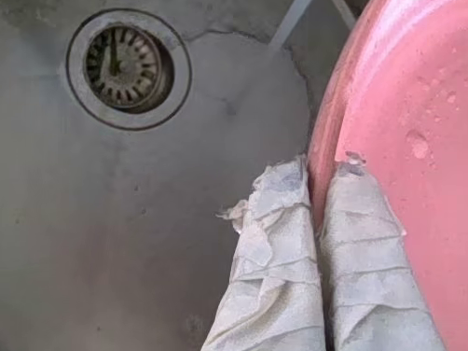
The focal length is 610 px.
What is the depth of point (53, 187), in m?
0.547
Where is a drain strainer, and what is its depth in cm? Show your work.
Position in the image: (125, 56)
Opposite edges: (67, 69), (189, 69)
Span in pixels = 189 - 67 = 122 px
True span: about 11.6 cm
Depth = focal length * true span / span in pixels = 610 * 11.6 / 122 = 58.0 cm
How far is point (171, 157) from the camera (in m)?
0.583
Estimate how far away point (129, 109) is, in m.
0.579
